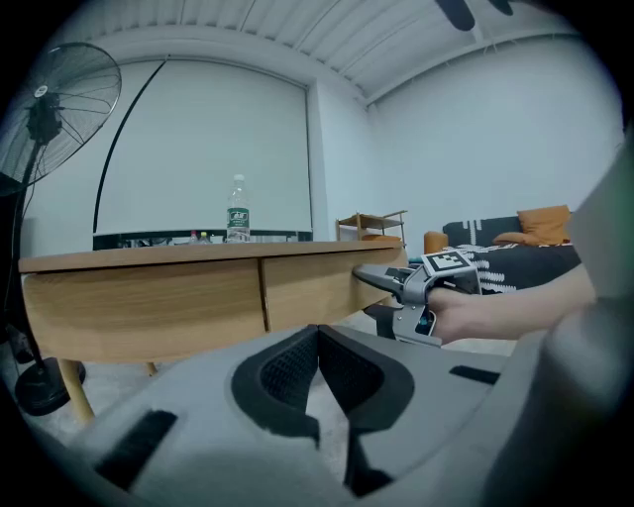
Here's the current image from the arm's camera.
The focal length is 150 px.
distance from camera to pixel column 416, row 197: 61.2 in.
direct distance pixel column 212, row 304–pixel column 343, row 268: 8.0 in.
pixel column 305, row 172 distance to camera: 54.2 in.
